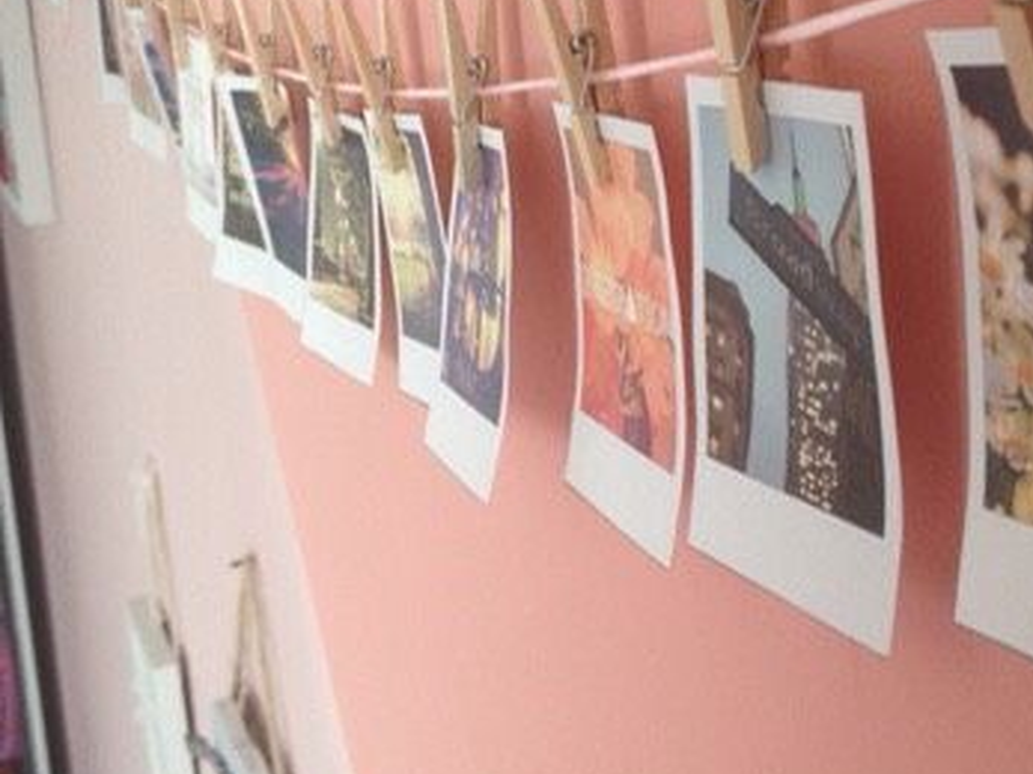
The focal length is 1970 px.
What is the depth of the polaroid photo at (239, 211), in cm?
124.0
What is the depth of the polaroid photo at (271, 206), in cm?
115.9
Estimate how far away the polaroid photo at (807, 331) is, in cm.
54.7
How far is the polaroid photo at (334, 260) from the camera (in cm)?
101.9
